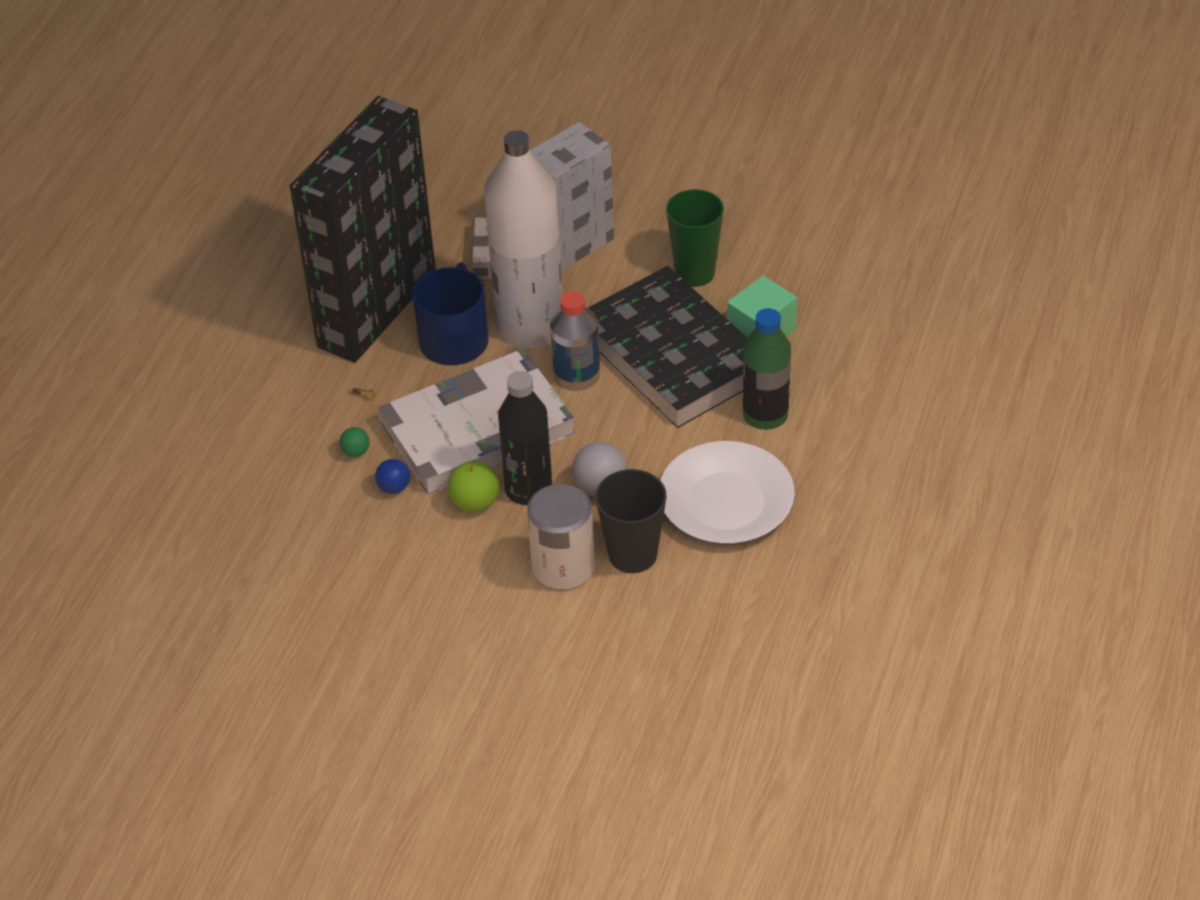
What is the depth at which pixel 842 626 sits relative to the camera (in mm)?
2743

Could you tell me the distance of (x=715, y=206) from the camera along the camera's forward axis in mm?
3082

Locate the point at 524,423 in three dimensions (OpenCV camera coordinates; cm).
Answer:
(-8.8, -3.1, 278.1)

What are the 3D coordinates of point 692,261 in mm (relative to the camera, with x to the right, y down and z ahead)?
(119, -243, 3087)

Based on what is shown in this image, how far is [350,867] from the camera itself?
2.547m

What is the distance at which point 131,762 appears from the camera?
2.648 meters

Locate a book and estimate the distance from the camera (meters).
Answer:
(671, 345), 3.010 meters

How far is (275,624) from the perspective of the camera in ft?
9.094

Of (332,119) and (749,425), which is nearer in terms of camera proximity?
(749,425)

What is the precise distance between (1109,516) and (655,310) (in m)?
0.629

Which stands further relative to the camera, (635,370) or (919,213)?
(919,213)

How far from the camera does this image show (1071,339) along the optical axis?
3040mm

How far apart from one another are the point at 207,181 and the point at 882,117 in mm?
940

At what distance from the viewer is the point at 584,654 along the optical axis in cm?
272.8

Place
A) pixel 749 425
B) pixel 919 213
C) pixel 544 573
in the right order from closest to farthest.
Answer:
1. pixel 544 573
2. pixel 749 425
3. pixel 919 213

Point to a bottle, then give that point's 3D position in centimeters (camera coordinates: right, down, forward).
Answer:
(523,244), at (-9.3, -25.1, 292.9)

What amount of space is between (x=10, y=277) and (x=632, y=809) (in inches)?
46.65

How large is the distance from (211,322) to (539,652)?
0.700 meters

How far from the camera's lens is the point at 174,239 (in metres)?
3.221
